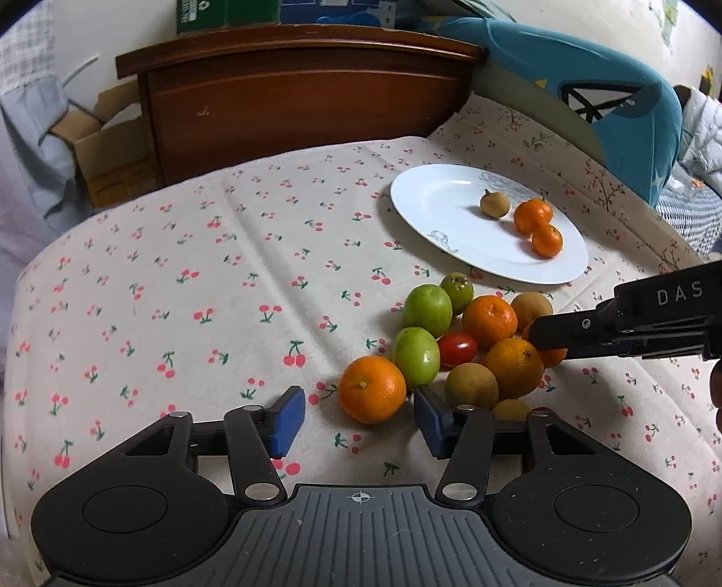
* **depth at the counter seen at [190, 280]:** 0.217 m
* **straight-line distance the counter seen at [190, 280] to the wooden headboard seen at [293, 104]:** 0.271 m
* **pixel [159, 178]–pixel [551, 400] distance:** 0.460 m
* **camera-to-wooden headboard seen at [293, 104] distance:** 0.352 m
